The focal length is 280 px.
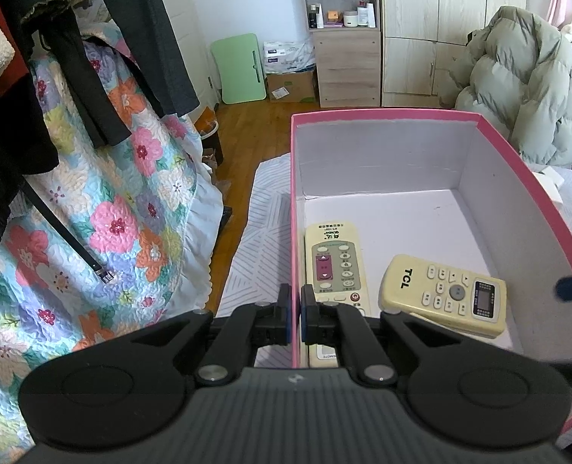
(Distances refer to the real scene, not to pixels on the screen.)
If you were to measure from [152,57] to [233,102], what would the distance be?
183.7 centimetres

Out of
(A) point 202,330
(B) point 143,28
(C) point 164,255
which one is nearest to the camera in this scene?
(A) point 202,330

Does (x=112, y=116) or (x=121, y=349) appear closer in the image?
(x=121, y=349)

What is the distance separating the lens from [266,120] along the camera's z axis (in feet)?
6.483

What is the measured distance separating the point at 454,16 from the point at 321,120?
6.465 feet

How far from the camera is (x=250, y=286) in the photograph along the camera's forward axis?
26.5cm

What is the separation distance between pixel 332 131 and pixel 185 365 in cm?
24.8

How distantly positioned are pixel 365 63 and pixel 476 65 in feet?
3.311

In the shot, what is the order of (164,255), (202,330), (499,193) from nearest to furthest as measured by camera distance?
(202,330)
(499,193)
(164,255)

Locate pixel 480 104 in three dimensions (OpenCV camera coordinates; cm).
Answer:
(73.6, -48.1, 80.4)

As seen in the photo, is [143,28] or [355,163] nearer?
[355,163]

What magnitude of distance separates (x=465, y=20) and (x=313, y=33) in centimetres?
110.1

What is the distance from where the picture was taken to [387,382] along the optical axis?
2.17 inches

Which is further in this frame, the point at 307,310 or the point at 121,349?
the point at 307,310

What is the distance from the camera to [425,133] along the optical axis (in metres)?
0.254

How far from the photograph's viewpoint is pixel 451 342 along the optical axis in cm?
6.7

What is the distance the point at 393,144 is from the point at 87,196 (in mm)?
641

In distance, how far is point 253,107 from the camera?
2154 millimetres

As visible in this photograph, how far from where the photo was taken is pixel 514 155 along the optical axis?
185 millimetres

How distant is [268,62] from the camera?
1848 millimetres

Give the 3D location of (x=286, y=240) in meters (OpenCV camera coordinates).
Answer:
(0.001, 0.009, 0.299)

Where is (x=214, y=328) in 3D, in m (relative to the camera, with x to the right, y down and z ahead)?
(-0.023, 0.031, 0.086)

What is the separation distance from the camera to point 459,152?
0.267m
